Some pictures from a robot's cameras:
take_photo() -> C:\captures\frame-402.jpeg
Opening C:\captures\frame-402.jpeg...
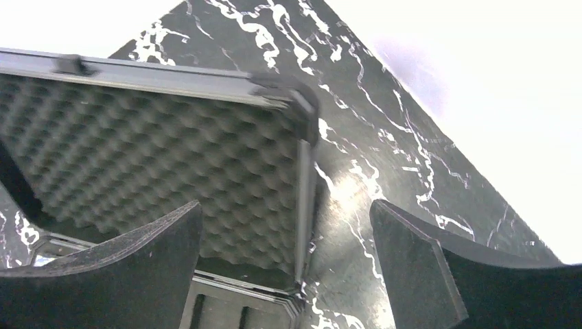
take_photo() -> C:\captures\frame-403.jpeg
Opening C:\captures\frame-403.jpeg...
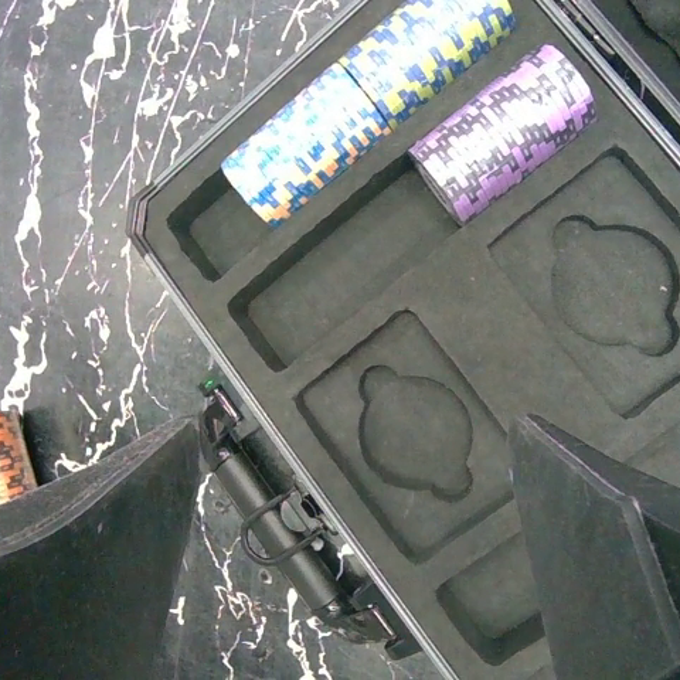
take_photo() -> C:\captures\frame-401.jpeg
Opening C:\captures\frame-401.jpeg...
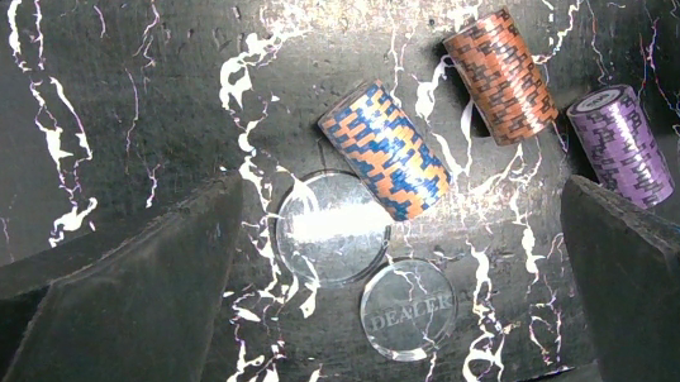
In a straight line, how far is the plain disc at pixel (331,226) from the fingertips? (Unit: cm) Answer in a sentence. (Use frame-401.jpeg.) Measured at the fingertips, my distance to the plain disc at pixel (331,226) is 16.8 centimeters.
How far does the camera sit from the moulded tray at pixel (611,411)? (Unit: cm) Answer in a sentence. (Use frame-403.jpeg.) From the lens, the moulded tray at pixel (611,411) is about 24.6 centimeters away.
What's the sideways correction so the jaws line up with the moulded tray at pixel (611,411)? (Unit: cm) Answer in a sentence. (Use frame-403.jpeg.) The lateral offset of the moulded tray at pixel (611,411) from the gripper fingertips is 10.3 centimeters to the right.
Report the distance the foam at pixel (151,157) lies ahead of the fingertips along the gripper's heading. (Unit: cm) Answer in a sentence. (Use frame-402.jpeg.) Ignoring sideways offset, the foam at pixel (151,157) is ahead of the fingertips along the gripper's pointing direction by 9.5 centimeters.
